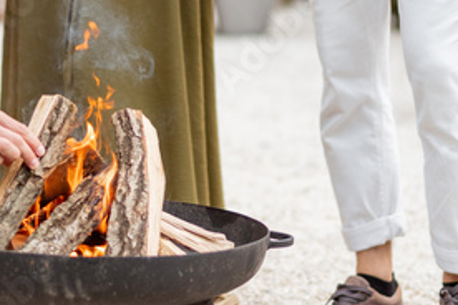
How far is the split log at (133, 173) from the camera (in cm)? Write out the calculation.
Opposite edges: (140, 111), (134, 256)
Actual size ≈ 28.2 cm
Size in the image = √((140 - 134)² + (256 - 111)²) = 145 px
Focal length ≈ 1670 px
Distance from the camera = focal length · actual size / size in the image = 1670 · 28.2 / 145 = 324.8 cm
